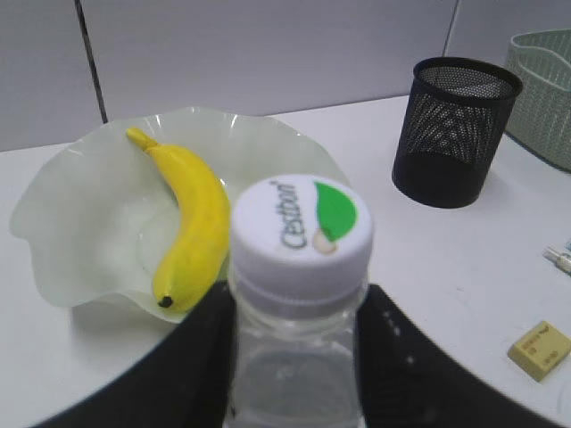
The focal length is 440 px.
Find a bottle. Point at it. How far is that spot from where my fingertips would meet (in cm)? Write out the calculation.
Where the fingertips would meet: pixel (293, 313), depth ≈ 12.0 cm
Bottle: pixel (302, 227), depth ≈ 8.7 cm
Forward = object depth - fingertip depth = 8.7 - 12.0 = -3.3 cm
Right of the fingertips ≈ 0.1 cm
Down from the fingertips ≈ -2.6 cm
Distance = sqrt(forward^2 + right^2 + down^2) = sqrt((-3.3)^2 + 0.1^2 + (-2.6)^2) = 4.2 cm
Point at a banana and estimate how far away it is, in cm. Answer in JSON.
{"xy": [185, 274], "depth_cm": 22.9}
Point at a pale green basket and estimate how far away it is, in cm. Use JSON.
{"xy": [538, 55], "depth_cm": 40.7}
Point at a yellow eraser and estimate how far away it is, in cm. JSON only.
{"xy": [542, 348], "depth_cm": 25.3}
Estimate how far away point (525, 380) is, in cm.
24.9
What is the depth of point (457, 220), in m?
0.355
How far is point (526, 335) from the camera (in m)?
0.259
